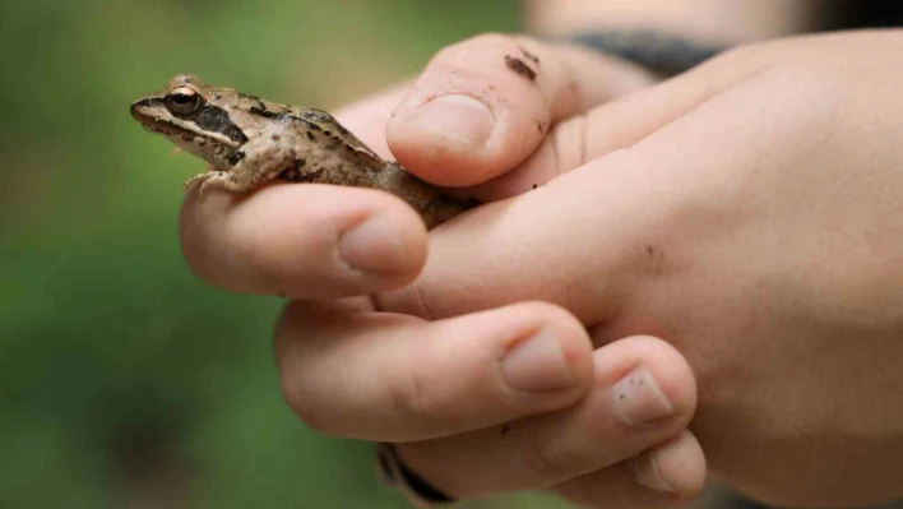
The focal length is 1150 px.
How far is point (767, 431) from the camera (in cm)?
19.5
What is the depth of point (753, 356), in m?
0.190
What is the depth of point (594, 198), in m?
0.190
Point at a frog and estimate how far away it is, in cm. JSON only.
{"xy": [276, 146], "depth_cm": 20.0}
